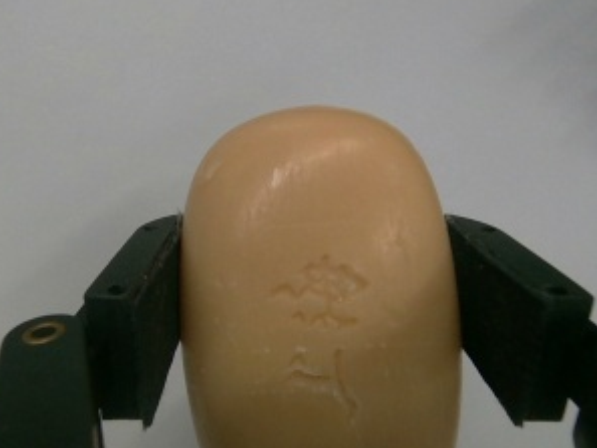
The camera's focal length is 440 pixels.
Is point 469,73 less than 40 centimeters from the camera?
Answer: Yes
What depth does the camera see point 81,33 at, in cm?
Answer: Approximately 24.8 centimeters
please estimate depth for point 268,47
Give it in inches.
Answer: Approximately 10.0 inches
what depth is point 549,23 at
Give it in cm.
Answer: Approximately 28.2 centimeters
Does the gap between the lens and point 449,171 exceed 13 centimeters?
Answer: Yes
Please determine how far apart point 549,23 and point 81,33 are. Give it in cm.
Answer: Approximately 28.8 centimeters
